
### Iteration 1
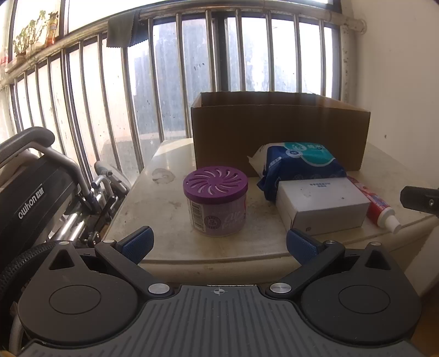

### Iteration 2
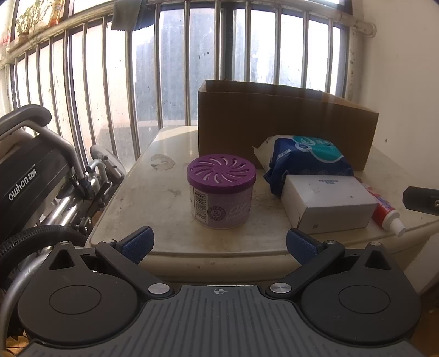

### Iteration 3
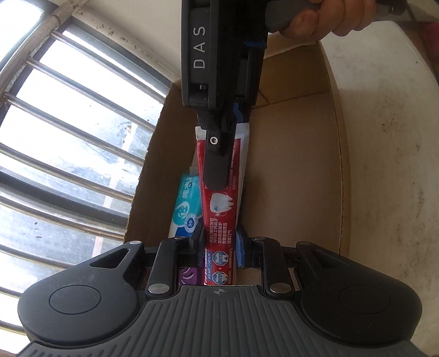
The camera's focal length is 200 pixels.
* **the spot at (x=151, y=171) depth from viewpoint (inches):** 9.9
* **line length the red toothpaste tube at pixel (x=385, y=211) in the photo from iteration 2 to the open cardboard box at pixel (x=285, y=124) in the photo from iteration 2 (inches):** 7.6
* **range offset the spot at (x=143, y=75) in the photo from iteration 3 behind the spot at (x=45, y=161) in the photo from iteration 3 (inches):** 9.1
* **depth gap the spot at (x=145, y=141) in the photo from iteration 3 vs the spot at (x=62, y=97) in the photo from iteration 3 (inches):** 10.3
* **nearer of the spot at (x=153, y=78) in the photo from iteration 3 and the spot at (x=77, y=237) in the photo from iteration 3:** spot at (x=77, y=237) in the photo from iteration 3
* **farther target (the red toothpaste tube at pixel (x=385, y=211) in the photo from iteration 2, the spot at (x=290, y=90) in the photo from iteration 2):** spot at (x=290, y=90) in the photo from iteration 2
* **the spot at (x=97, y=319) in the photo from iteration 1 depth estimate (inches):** 1.6
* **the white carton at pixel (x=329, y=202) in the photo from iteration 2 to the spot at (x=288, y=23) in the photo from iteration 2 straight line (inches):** 35.0
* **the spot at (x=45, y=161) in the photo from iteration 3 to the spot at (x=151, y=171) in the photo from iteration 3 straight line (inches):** 17.9
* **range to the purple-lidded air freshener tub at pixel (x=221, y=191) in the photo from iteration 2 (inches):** 7.4
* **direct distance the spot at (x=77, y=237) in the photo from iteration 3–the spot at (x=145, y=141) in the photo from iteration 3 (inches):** 16.1
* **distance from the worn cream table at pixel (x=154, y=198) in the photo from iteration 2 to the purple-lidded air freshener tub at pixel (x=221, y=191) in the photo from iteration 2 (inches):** 4.7
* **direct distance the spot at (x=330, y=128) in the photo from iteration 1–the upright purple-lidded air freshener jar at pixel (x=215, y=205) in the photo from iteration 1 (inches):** 9.3
